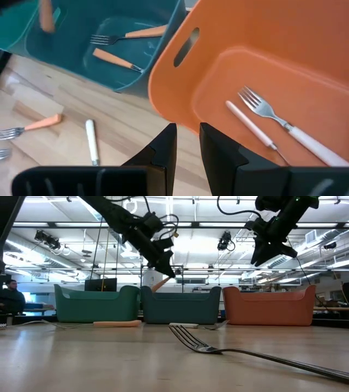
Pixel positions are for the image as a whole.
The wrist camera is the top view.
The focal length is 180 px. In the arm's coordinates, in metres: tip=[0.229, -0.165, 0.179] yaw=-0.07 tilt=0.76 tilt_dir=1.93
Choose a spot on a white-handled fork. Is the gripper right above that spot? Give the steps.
White-handled fork: at (273, 116)
Where the gripper would land: (223, 144)
Gap right in the picture: about 0.075 m
Gap up in the picture: about 0.038 m
Picture right, in the arm's axes = (cos(yaw), sin(yaw)) = (cos(-0.07), sin(-0.07)) = (0.998, -0.070)
Picture up, in the arm's axes = (-sin(yaw), cos(yaw)) = (0.070, 0.998)
Move = gap right * picture right + gap up * picture up = 0.075 * (0.998, -0.070) + 0.038 * (0.070, 0.998) = (0.078, 0.033) m
New position = tip + move = (0.229, -0.165) + (0.078, 0.033) = (0.307, -0.132) m
Length of the move = sqrt(0.078^2 + 0.033^2) = 0.085 m
Lined up (within 0.02 m)? 0.085 >= 0.02, so no
